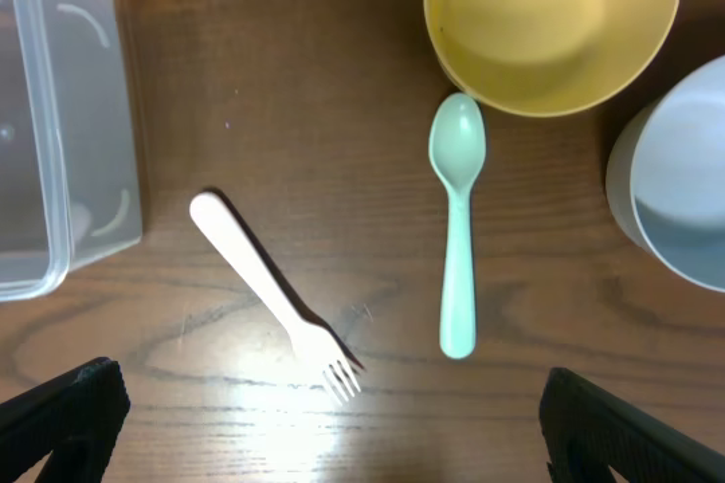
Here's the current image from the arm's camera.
Moving the yellow bowl at column 545, row 47 the least distance sideways to touch a side border, which border, right or left, would it touch?
[A] right [B] left
[A]
Where, right or left, would the pale white bowl at column 693, row 176 be in a top-bottom flipped copy of the picture?
[A] right [B] left
[A]
If the image were flipped top to bottom before planning, on which side, left or right, would the yellow bowl at column 545, row 47 appear?
[A] right [B] left
[A]
